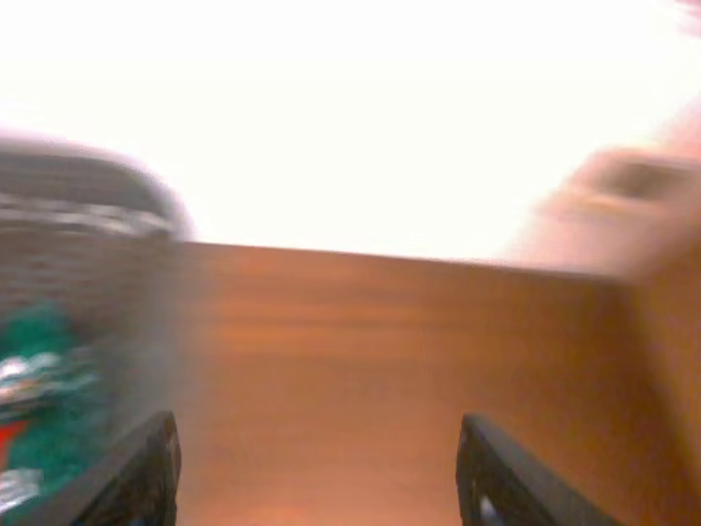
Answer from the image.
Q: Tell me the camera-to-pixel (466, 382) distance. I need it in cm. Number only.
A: 60.3
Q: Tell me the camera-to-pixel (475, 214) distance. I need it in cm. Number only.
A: 59.2
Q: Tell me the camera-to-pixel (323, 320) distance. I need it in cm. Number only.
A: 59.8
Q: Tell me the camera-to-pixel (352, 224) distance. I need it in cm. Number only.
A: 60.2
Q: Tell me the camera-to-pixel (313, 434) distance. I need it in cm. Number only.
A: 52.6
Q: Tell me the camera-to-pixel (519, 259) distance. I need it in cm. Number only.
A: 69.5
